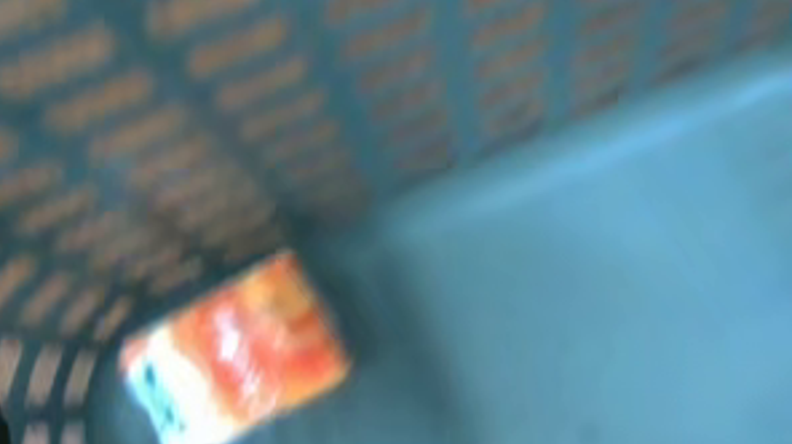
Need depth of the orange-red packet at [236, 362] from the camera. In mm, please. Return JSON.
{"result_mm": 323}
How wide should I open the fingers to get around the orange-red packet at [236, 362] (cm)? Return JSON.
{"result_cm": 5.1}
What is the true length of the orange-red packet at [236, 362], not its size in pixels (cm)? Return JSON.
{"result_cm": 7.4}
